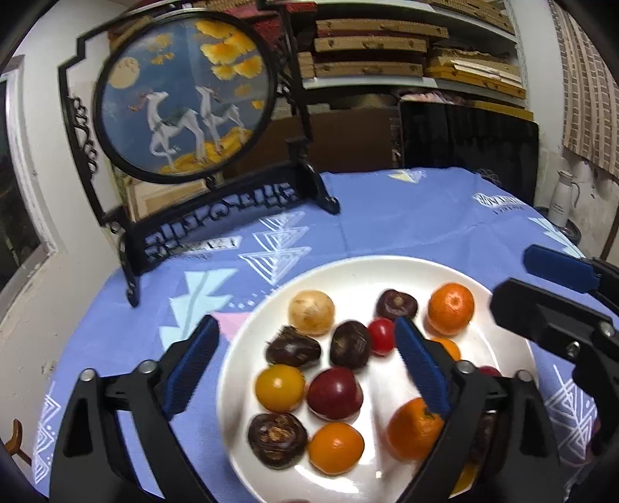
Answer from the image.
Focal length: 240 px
* **proximity winner the spot at pixel 233,317 vs the spot at pixel 337,433:** the spot at pixel 337,433
* **proximity winner the spot at pixel 195,183 vs the spot at pixel 170,371:** the spot at pixel 170,371
* **proximity winner the spot at pixel 294,414 vs the spot at pixel 329,197:** the spot at pixel 294,414
* **the spot at pixel 337,124 camera depth:** 96.4cm
